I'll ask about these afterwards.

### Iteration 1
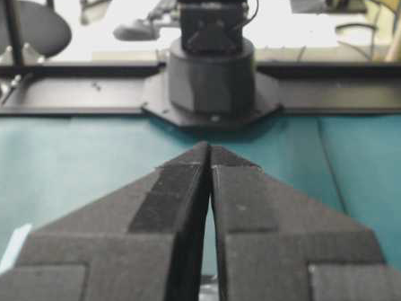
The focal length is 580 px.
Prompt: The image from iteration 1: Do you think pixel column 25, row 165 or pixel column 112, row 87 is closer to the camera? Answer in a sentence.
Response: Looking at pixel column 25, row 165 and pixel column 112, row 87, what sits nearer the lens is pixel column 25, row 165.

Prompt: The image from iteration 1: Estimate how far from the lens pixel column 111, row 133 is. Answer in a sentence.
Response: Pixel column 111, row 133 sits 69.4 cm from the camera.


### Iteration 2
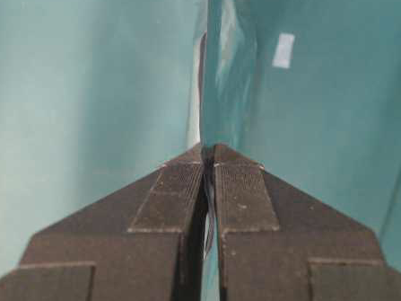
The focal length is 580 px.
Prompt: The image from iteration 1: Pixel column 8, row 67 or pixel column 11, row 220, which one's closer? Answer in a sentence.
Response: Between pixel column 11, row 220 and pixel column 8, row 67, the one more in the foreground is pixel column 11, row 220.

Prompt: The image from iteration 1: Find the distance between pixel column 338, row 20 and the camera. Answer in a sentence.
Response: Along the camera's viewing axis, pixel column 338, row 20 is 116.8 cm out.

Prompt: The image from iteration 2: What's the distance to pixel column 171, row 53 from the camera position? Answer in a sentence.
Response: From where the picture was taken, pixel column 171, row 53 is about 31.3 cm away.

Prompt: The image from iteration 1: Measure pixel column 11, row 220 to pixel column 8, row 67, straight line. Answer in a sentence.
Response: Between pixel column 11, row 220 and pixel column 8, row 67, the distance is 31.4 cm.

